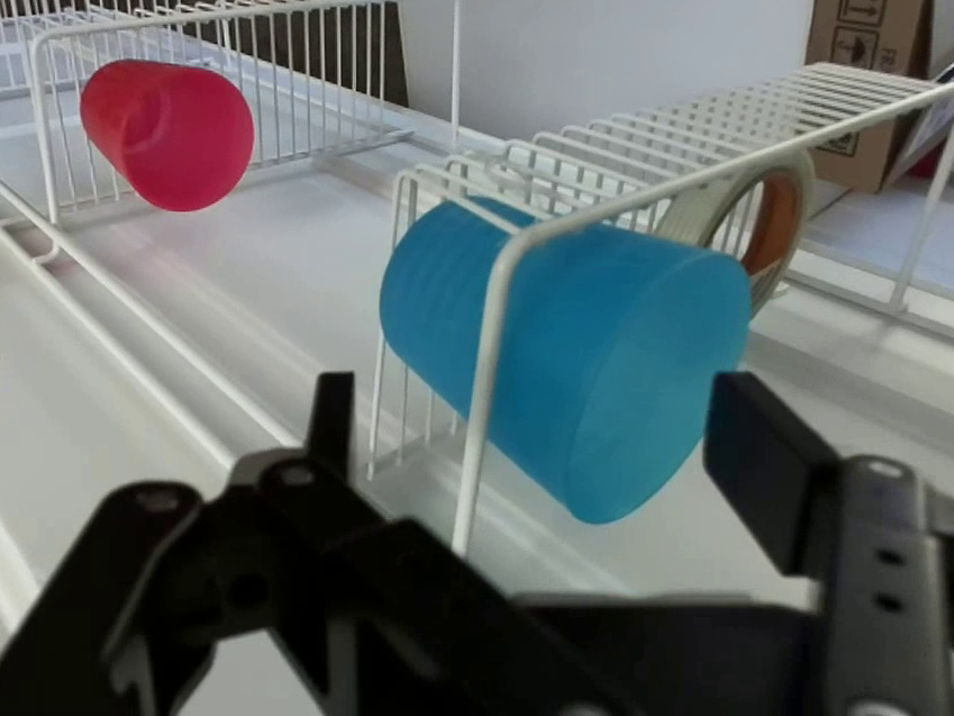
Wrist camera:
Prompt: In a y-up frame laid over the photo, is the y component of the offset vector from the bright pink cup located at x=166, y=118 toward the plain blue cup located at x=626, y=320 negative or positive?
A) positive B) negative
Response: B

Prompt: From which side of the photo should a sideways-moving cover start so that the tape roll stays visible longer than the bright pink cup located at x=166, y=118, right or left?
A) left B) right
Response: A

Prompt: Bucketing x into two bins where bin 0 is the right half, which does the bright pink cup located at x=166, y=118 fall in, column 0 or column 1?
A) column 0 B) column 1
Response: B

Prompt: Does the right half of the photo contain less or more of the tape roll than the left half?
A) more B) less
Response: A

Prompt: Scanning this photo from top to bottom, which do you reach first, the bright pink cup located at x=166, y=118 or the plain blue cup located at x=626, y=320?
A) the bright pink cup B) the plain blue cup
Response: A

